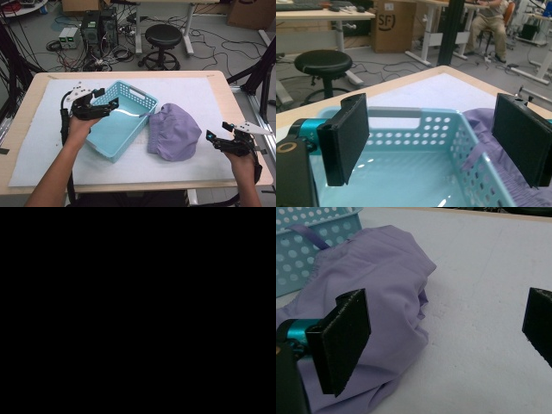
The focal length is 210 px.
**The point at (418, 345) vs the point at (509, 316), which is nearer the lens? Reply in plain English.**
I'd say the point at (418, 345).

**If you measured straight from the point at (329, 365) to the point at (418, 345) with a ruler, what would you get? Reply in plain English.**
approx 0.106 metres

**Let me know how far beyond the point at (458, 325) the point at (282, 247) sits along the viewing direction. Reply in plain English.**
0.042 metres more distance.

**Compute the depth of the point at (431, 281) in camera coordinates. Reply in plain English.**
The point at (431, 281) sits about 0.276 metres away.

**What depth would a depth sensor at the camera report for the point at (479, 301)? Reply in plain English.**
It's roughly 0.238 metres from the lens.

**What distance separates the point at (329, 365) from the camera? Reply in plain English.**
0.075 metres or so.

